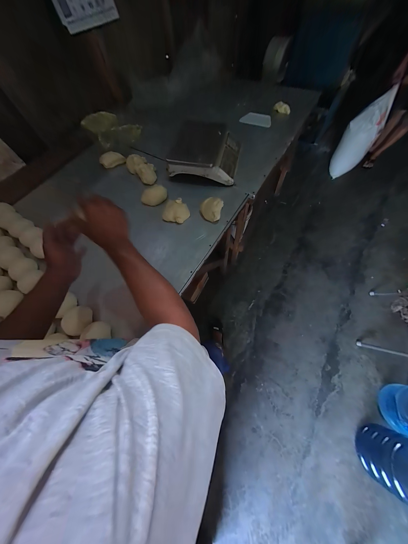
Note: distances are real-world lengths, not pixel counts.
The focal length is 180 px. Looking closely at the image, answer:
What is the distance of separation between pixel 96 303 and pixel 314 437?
144.8cm

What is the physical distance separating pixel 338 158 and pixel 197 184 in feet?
6.62

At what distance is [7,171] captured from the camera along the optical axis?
3.583 feet

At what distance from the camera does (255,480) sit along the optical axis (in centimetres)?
99.0

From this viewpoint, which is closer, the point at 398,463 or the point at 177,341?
the point at 177,341

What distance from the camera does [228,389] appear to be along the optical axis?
3.894 feet

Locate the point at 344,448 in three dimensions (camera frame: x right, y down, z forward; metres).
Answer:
(0.833, 1.044, 1.043)

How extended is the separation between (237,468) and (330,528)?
0.53 metres

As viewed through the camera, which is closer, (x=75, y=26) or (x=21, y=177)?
(x=21, y=177)

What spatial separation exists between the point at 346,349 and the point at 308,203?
134.3 centimetres

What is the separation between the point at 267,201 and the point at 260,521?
2.30 meters

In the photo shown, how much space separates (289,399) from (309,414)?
0.441 ft

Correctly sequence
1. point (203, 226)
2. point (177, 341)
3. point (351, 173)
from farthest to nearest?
point (351, 173) > point (203, 226) > point (177, 341)

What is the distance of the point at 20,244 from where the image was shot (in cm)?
79.5

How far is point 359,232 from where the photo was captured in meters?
1.73

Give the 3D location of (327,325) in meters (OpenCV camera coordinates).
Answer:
(0.956, 0.412, 1.359)

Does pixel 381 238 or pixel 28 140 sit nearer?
pixel 28 140

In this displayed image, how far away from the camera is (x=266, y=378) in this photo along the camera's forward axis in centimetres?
122.6

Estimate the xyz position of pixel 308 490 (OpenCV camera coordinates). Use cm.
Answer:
(57.2, 120.1, 96.8)

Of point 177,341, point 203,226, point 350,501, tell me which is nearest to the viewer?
point 177,341

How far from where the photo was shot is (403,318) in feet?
4.47

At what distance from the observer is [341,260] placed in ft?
5.20

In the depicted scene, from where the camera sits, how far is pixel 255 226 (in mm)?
1789
